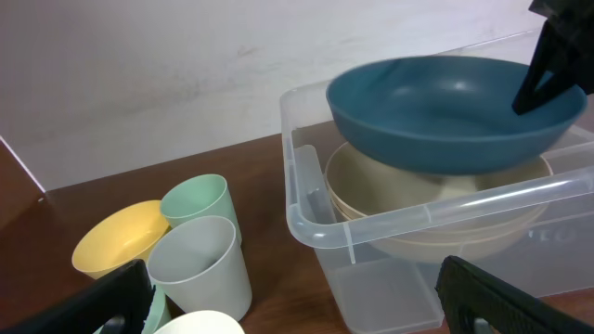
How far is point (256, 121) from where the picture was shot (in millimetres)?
605

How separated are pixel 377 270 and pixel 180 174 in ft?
1.538

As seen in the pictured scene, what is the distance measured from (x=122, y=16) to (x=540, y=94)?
597mm

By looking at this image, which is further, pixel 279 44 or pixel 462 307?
pixel 279 44

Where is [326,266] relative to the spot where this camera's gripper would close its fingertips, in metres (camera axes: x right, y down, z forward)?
(0.019, 0.030, 0.098)

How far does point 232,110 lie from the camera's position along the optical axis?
59.2 centimetres

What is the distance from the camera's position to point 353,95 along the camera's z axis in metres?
0.306

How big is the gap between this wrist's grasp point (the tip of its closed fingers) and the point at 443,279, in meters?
0.047

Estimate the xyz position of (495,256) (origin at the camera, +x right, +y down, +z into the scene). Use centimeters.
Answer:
(13.1, 5.9, 19.8)

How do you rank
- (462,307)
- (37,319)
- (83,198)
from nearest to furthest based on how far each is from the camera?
(37,319), (462,307), (83,198)

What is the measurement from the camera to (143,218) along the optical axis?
413mm

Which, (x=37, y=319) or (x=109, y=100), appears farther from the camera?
(x=109, y=100)

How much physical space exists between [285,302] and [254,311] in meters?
0.030

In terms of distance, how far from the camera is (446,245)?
183mm

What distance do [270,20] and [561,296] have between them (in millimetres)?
521

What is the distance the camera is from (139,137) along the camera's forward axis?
1.999ft

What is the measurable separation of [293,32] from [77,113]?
446 mm

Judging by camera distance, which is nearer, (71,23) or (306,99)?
(306,99)

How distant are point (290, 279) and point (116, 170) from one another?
519mm

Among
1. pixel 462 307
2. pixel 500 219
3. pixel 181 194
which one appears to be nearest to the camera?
pixel 462 307

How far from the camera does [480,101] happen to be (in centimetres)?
31.0

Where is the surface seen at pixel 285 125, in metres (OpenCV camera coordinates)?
(-0.013, -0.042, 0.302)

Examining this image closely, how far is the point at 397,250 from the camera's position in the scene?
185 mm

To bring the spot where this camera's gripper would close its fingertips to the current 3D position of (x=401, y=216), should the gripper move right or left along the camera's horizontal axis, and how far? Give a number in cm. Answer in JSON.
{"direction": "right", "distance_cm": 6.0}

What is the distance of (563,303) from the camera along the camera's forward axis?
227 mm

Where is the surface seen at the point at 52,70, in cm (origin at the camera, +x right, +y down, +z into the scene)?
(-44.9, -17.7, 54.4)

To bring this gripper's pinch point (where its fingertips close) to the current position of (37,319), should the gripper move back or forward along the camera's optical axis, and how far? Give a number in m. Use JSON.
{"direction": "back", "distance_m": 0.035}
